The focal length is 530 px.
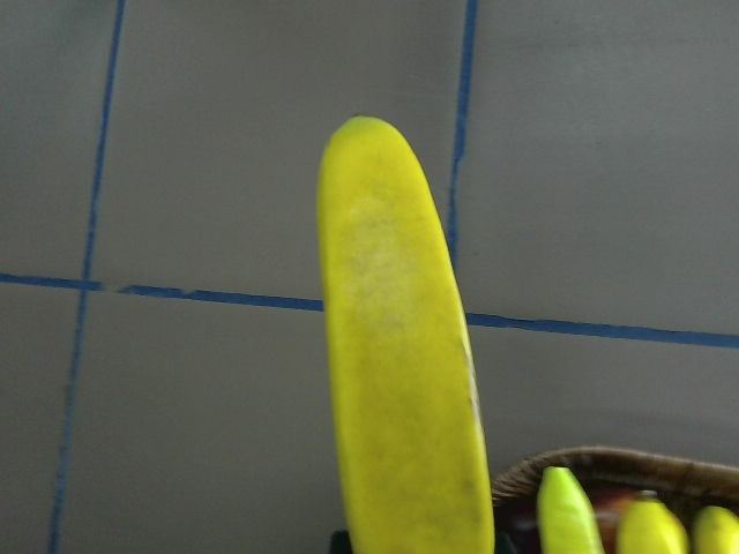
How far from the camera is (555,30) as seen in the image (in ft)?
1.536

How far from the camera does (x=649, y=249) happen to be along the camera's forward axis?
428 millimetres

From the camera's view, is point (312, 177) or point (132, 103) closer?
point (312, 177)

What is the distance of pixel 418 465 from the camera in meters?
0.128

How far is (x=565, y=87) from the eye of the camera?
0.461 metres

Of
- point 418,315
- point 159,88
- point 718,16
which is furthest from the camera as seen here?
point 159,88

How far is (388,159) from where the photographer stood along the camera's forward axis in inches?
6.23

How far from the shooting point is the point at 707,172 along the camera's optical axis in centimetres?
42.2

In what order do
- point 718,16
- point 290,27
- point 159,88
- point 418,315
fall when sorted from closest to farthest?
point 418,315
point 718,16
point 290,27
point 159,88

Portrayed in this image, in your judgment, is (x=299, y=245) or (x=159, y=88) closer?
(x=299, y=245)

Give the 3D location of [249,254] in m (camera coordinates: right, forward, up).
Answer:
(-0.120, 0.529, 0.021)

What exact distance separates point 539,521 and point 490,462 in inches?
3.69

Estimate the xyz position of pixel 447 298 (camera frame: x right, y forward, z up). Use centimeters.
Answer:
(2.0, 14.2, -0.6)

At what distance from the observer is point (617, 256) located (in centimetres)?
43.4

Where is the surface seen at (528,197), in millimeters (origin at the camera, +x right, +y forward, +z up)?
(135, 459, 67)

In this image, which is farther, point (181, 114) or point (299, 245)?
point (181, 114)

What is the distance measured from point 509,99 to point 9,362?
602mm

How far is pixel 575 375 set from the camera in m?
0.433

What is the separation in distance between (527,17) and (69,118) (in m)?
0.508

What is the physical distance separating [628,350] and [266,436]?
12.86 inches

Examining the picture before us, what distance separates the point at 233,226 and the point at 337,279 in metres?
0.414

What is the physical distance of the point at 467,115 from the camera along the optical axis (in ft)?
1.582

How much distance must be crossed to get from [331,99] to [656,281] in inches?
13.11
